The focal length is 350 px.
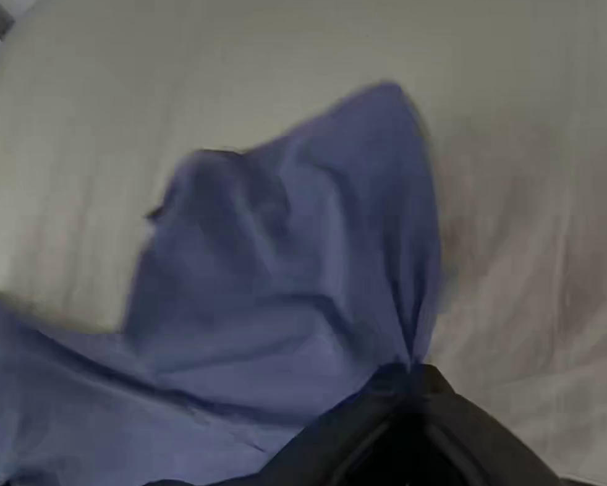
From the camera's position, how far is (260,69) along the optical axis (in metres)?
0.209

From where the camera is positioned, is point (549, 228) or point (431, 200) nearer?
point (549, 228)

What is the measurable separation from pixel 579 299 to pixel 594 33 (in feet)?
0.513

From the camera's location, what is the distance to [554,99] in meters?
0.128

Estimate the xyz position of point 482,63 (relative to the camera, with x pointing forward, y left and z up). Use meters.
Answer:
(0.149, -0.088, 0.095)

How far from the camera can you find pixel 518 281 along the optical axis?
12.1 centimetres

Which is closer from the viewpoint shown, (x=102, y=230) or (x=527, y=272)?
(x=527, y=272)

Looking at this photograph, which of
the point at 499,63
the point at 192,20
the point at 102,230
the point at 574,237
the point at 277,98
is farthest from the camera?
the point at 192,20

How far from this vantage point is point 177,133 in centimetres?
22.2

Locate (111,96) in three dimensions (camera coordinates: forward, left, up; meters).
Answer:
(0.281, 0.185, 0.124)

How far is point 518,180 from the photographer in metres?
0.128

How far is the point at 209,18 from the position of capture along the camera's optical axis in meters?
0.258

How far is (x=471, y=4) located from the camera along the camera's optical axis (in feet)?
0.533

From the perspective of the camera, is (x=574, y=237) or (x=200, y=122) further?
(x=200, y=122)

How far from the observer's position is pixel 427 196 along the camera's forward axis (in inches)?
5.73

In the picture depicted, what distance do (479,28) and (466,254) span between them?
13.3 cm

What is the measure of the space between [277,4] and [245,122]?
0.370 feet

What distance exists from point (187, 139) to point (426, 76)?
150mm

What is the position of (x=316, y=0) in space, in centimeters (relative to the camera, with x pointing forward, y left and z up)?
(21.3, 0.2, 17.0)

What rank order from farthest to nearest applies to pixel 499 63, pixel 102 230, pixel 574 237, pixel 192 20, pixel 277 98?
pixel 192 20
pixel 102 230
pixel 277 98
pixel 499 63
pixel 574 237

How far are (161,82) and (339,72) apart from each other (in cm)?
15.5

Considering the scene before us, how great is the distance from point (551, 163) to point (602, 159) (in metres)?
0.027

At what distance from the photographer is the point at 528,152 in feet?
0.423
